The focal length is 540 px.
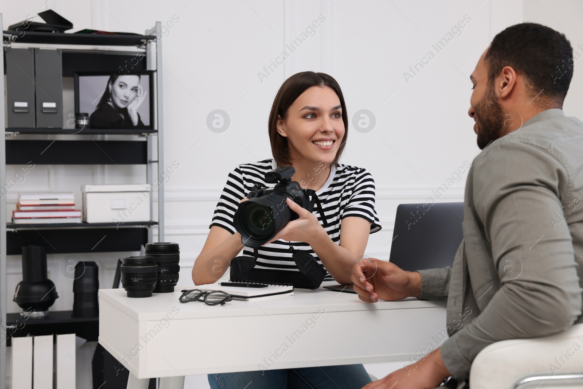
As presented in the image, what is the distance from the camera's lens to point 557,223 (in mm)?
812

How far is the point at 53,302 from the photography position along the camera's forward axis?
251 centimetres

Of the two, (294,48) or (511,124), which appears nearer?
(511,124)

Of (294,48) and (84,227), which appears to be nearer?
(84,227)

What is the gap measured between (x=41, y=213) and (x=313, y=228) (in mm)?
1670

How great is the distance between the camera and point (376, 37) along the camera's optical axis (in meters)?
3.19

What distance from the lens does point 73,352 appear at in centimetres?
244

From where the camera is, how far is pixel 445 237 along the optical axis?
63.7 inches

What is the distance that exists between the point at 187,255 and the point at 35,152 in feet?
2.97

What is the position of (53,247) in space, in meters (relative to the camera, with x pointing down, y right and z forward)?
(0.26, -1.16, 2.65)

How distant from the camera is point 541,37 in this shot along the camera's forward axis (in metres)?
0.98

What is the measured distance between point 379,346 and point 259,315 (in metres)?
0.27

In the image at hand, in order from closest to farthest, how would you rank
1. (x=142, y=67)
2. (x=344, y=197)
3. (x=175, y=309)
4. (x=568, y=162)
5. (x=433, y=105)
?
(x=568, y=162) → (x=175, y=309) → (x=344, y=197) → (x=142, y=67) → (x=433, y=105)

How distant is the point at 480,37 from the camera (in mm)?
3379

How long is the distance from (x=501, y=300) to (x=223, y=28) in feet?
8.04

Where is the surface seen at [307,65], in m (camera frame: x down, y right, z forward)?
(-0.74, 0.09, 3.09)

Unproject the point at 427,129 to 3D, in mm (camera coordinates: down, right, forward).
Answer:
(-391, 823, 3295)

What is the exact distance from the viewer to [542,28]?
1.00 m

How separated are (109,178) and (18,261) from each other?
59 cm

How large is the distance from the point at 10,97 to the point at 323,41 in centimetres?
165

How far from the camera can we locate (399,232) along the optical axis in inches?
65.0

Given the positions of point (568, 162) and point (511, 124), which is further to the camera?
point (511, 124)

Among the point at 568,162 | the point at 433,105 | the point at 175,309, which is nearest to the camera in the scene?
the point at 568,162
